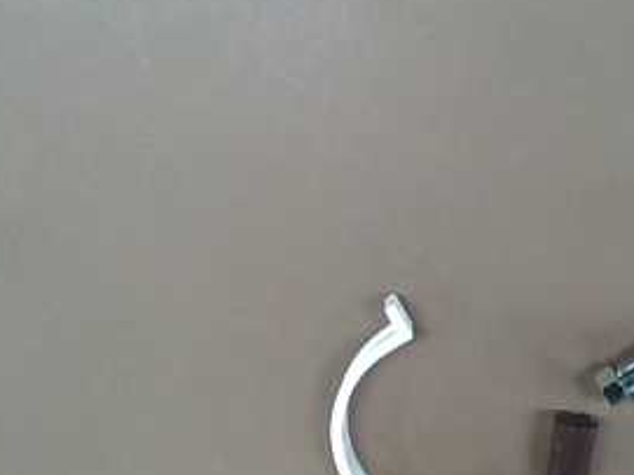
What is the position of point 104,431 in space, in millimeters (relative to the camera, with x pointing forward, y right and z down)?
(648, -147, 137)

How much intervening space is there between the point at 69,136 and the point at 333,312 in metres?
0.20

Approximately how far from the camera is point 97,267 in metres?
0.63

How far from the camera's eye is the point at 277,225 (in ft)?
1.96

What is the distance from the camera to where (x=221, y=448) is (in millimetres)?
634

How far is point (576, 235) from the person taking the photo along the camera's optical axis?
1.848 feet

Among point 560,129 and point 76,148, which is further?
point 76,148

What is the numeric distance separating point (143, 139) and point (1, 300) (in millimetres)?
153

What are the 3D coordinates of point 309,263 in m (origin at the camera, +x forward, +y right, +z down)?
(0.599, -0.003, 0.017)

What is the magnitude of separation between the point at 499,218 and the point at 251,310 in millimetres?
175

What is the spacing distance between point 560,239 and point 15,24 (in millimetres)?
371

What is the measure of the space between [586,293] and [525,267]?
1.69 inches

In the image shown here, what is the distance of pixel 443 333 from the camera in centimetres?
59.1

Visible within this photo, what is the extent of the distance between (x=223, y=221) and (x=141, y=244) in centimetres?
5.8

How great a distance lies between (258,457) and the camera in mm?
631

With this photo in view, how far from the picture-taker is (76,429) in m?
0.65

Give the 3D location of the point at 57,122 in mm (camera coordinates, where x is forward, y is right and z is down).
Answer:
(612, -165, -73)

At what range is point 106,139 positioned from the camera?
608 mm

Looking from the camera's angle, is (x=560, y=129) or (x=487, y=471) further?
(x=487, y=471)

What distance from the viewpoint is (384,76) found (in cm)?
56.8
